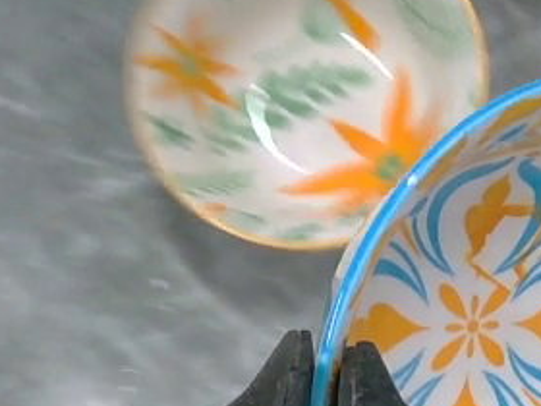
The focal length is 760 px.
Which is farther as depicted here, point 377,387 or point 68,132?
point 68,132

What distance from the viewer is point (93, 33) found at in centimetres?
33.8

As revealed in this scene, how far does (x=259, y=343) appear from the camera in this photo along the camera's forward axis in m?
0.30

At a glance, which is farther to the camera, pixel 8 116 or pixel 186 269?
pixel 8 116

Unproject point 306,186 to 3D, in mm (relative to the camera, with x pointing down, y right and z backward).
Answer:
(-6, 14, -298)

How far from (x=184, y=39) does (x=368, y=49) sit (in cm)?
7.2

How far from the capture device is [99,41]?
0.34 metres

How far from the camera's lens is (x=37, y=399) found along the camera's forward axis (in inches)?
12.44

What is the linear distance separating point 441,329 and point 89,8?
0.23m

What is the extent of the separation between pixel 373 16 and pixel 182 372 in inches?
6.26

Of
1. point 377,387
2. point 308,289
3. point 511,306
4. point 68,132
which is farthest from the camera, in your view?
point 68,132

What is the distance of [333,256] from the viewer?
305mm

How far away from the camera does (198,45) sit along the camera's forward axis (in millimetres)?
292

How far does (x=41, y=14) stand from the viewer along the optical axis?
13.54 inches

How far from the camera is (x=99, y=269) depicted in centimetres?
32.1

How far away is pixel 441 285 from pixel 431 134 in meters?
0.11

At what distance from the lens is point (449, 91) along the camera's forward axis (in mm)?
268

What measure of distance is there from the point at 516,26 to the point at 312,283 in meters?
0.14

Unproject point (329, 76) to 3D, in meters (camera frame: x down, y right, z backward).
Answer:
(-0.050, 0.024, -0.307)

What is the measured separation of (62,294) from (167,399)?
0.06 meters

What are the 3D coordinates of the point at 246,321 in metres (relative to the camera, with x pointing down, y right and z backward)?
(0.048, -0.009, -0.307)

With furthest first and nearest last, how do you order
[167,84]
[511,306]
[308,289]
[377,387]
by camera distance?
[308,289]
[167,84]
[511,306]
[377,387]

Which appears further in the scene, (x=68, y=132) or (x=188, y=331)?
(x=68, y=132)
